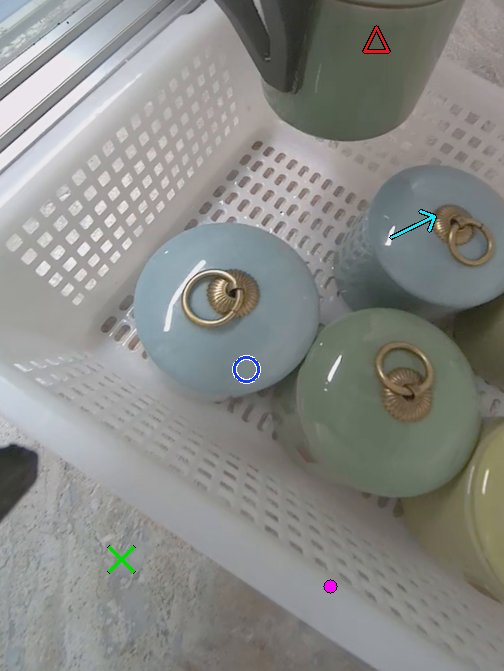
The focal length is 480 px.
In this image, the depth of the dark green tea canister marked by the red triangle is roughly 162 millimetres.
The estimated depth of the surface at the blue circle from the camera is 225 millimetres.
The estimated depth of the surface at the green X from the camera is 296 millimetres.
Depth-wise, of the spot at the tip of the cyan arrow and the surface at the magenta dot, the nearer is the surface at the magenta dot.
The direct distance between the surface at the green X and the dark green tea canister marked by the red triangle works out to 283 millimetres.
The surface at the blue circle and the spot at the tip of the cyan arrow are 119 millimetres apart.
